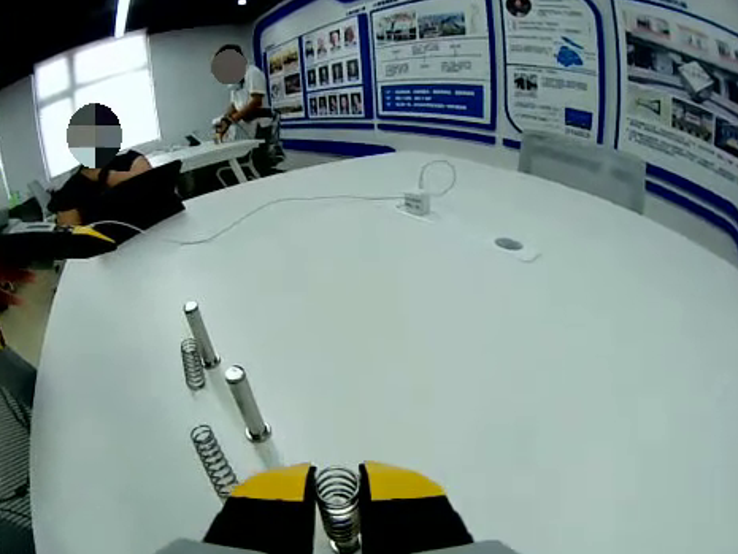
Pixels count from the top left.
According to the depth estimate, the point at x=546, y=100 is 1.647 meters from the camera.
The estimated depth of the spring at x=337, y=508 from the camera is 0.097 meters.
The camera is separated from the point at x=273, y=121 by 2.491 meters.
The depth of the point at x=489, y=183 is 0.772 meters.
